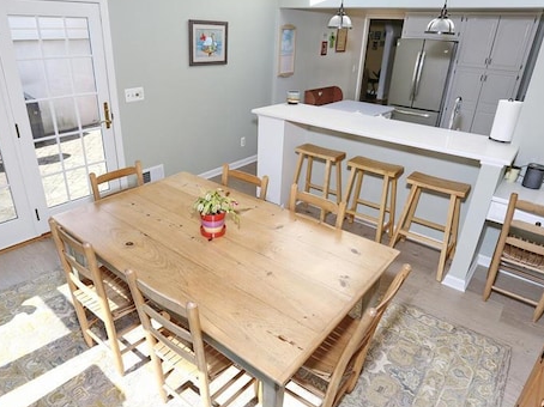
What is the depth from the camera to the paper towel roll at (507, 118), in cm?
284.4
